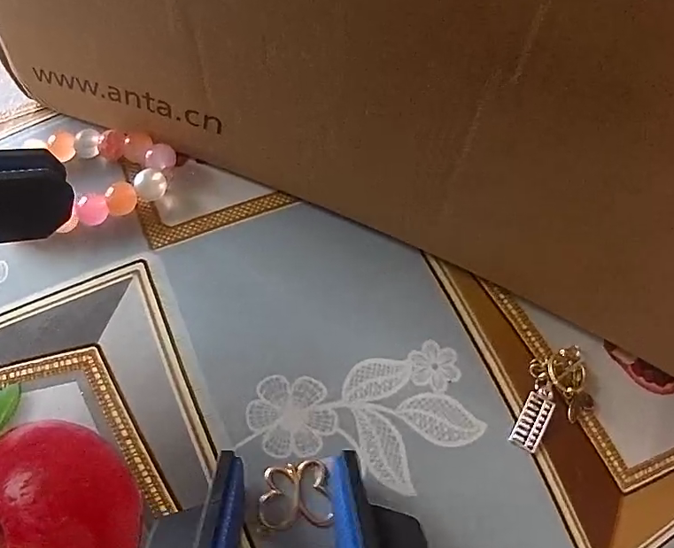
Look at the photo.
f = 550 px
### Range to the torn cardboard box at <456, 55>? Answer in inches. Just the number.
4

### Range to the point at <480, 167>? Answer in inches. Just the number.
5

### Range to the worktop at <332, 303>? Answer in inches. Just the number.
6

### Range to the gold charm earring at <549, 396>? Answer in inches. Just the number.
5

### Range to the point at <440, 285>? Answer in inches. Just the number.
6

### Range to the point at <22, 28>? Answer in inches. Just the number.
5

